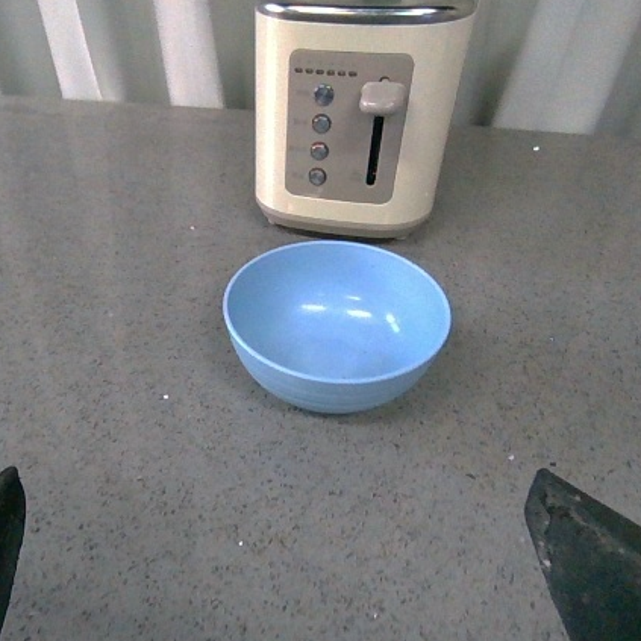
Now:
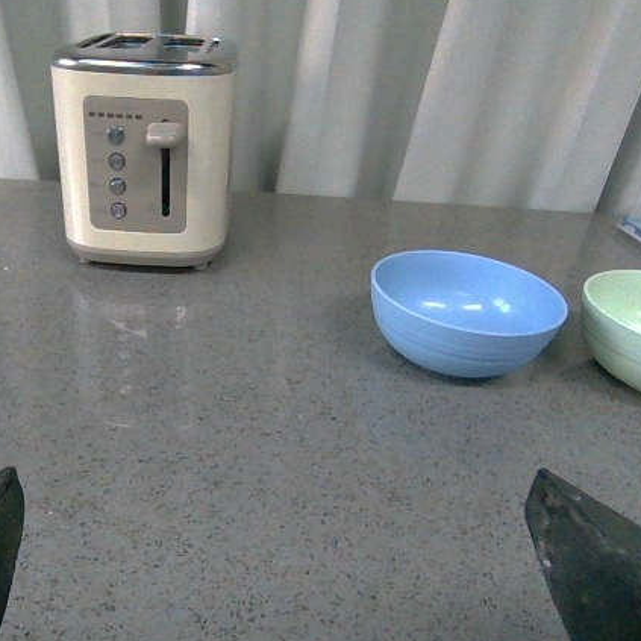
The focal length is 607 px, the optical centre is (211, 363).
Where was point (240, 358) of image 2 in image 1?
[443, 368]
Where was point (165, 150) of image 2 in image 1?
[381, 116]
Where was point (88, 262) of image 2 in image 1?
[276, 225]
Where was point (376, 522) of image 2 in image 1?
hidden
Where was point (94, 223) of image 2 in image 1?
[289, 189]
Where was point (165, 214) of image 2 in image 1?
[370, 183]
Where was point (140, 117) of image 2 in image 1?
[354, 74]
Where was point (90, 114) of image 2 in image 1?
[296, 70]
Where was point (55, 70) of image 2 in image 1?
[260, 16]
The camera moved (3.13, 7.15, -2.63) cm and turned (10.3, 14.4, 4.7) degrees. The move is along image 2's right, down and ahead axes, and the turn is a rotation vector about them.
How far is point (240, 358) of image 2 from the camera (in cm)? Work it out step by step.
Match in image 1: (443, 368)
Lens distortion: small
Without the rotation = (443, 368) rotated by (-10.3, -14.4, -4.7) degrees = (286, 463)
Shift in y = 463 - 358 = 105 px
Pixels from centre = 463 - 363 = 100 px
Depth = (focal length * move down - pixels from centre * move ahead) / shift = (607 * 7.15 - 100 * (-2.63)) / 105 = (4340.05 - (-263)) / 105 = 4603.05 / 105 = 43.8 cm
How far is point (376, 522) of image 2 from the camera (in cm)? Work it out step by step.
Match in image 1: hidden, so can't triangulate
Depth ≈ 31.0 cm
